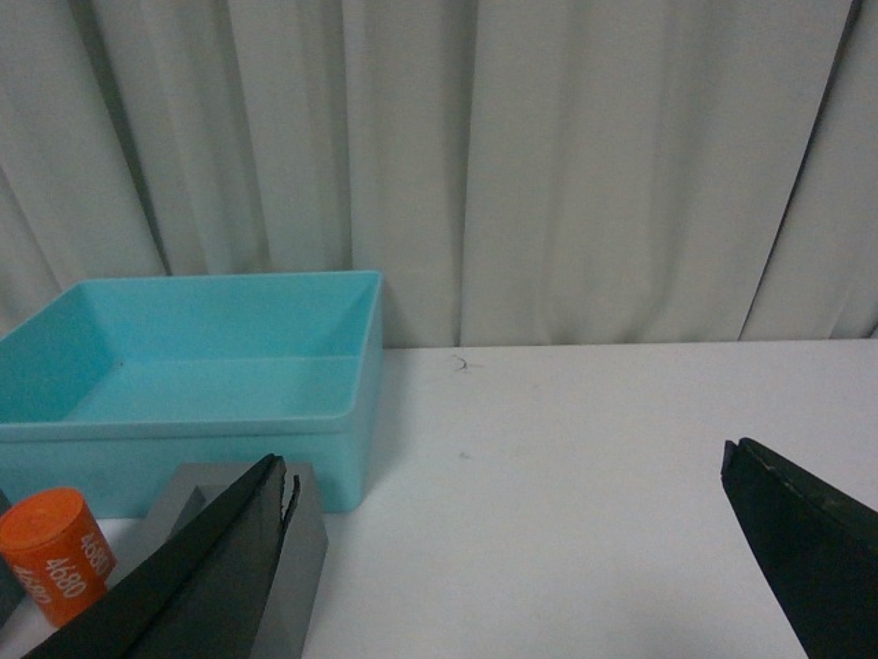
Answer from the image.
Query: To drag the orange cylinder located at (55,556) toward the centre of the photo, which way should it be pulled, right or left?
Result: right
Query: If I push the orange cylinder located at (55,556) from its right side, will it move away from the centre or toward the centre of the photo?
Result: away from the centre
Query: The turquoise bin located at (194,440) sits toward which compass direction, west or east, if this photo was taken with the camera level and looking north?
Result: west
